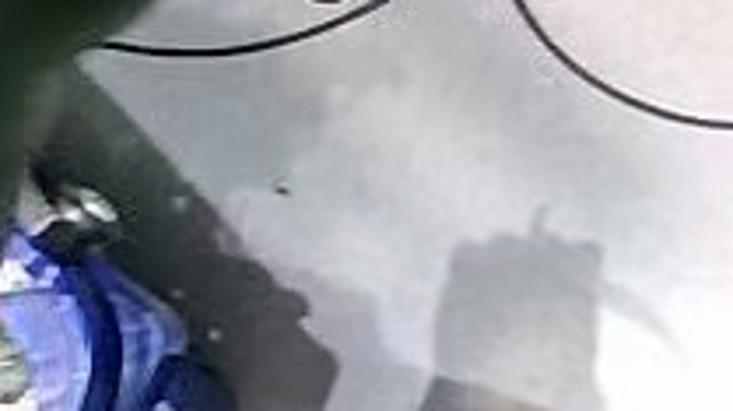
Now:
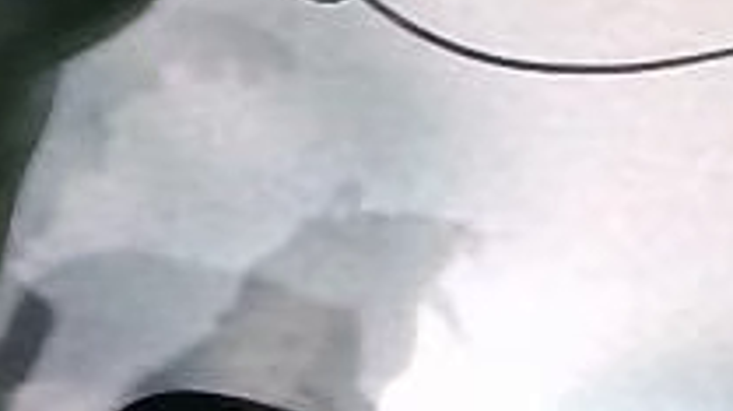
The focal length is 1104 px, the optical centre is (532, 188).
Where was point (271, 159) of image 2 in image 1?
[506, 220]
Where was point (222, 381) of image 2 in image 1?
out of view
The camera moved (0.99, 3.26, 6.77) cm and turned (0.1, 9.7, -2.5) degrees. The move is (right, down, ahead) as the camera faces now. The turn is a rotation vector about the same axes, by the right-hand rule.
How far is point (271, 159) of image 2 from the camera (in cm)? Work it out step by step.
Match in image 1: (506, 220)
Lens distortion: small
Without the rotation = (506, 220) rotated by (-0.1, -9.7, 2.5) degrees = (315, 217)
Parallax in y = 217 - 159 = 58 px
Pixels from centre = 217 - 188 = 29 px
Depth = (focal length · move down - pixels from centre · move ahead) / parallax = (1104 · 3.26 - 29 · 6.77) / 58 = (3599.04 - 196.33) / 58 = 3402.71 / 58 = 58.7 cm
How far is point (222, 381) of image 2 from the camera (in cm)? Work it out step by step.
Match in image 1: out of view, so can't triangulate
Depth by eye ≈ 55.4 cm
